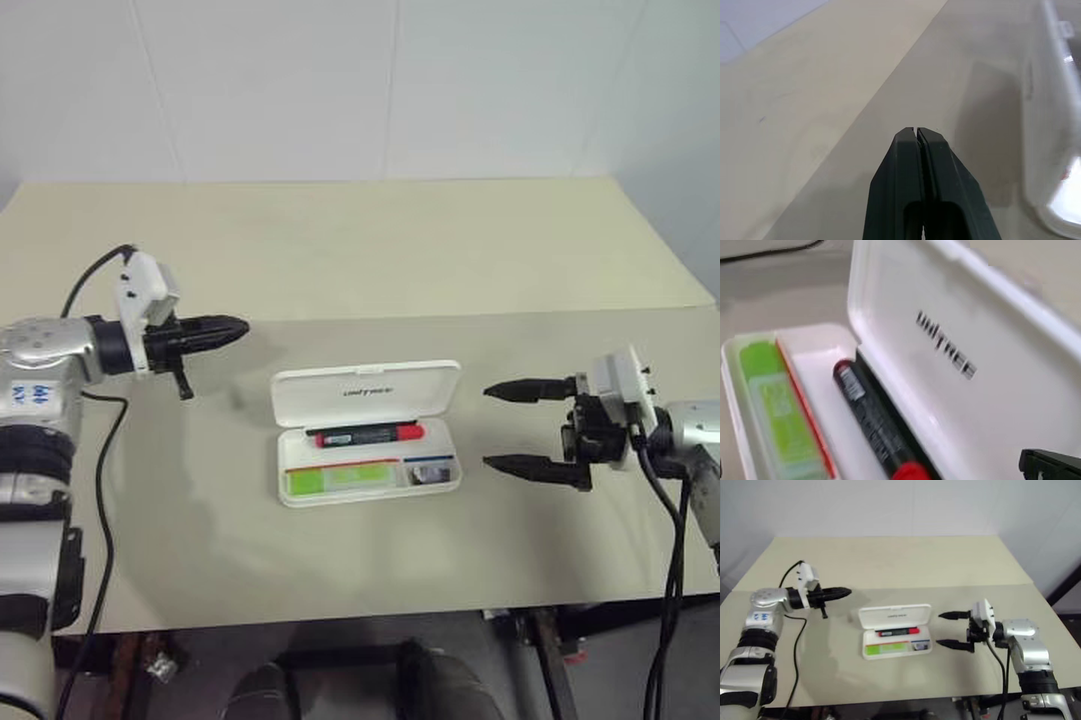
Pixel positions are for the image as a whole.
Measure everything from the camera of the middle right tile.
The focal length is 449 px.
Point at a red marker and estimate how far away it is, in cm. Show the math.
Pixel: (892, 439)
Opposite edges: (876, 455), (903, 439)
Apparent size = √((903 - 876)² + (455 - 439)²) = 31 px
Physical size ≈ 1.5 cm
Distance = focal length × physical size / apparent size = 449 × 1.5 / 31 = 21.7 cm
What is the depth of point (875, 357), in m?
0.252
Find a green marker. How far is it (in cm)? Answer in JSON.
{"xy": [779, 412], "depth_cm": 22.5}
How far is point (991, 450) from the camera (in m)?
0.168
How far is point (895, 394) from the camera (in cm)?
23.1
